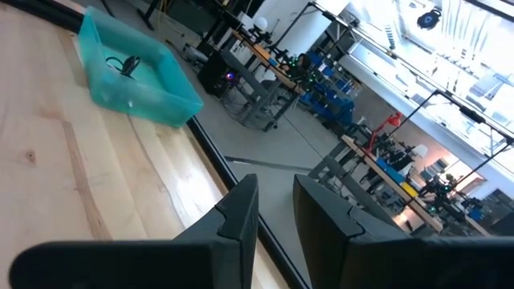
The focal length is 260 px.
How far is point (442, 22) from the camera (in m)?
3.682
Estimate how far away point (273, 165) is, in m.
3.041
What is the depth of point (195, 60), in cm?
391.8
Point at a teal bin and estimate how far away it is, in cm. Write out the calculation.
Location: (156, 95)
Edges: (79, 47), (199, 110)
Apparent span = sqrt((199 - 79)^2 + (110 - 47)^2) = 136 px
Actual span ≈ 24.6 cm
Distance from the camera = focal length * actual span / apparent span = 260 * 24.6 / 136 = 47.0 cm
